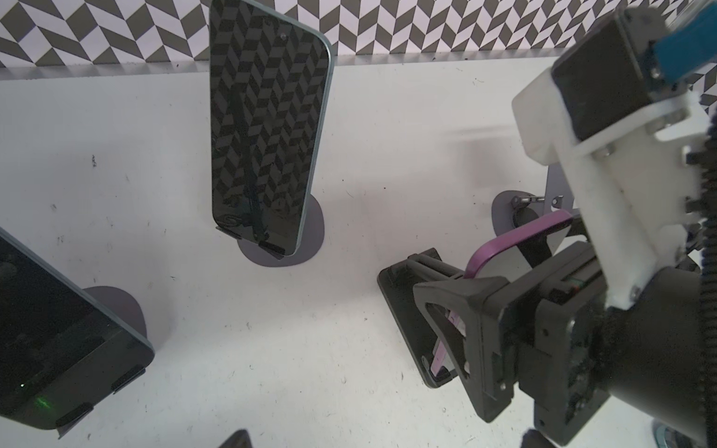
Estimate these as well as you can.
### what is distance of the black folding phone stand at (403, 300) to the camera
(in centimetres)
29.5 cm

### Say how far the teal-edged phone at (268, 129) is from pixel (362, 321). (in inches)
6.7 in

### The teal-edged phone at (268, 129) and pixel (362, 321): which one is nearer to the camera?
The teal-edged phone at (268, 129)

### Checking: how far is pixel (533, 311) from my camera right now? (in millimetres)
124 mm

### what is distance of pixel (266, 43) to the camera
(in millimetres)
191 mm

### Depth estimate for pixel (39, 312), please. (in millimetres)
183 mm

